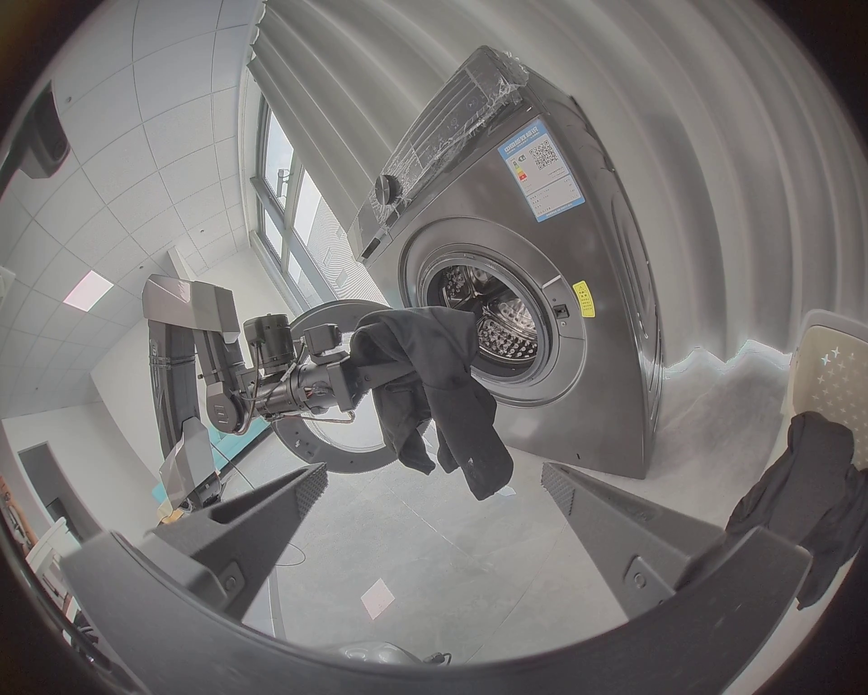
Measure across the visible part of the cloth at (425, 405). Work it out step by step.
True span ~ 12.3 cm
Edges: (379, 418), (487, 390)
Apparent span = sqrt((487 - 379)**2 + (418 - 390)**2) = 112 px
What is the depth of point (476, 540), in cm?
51.0
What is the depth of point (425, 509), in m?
0.688
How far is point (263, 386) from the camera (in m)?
0.223
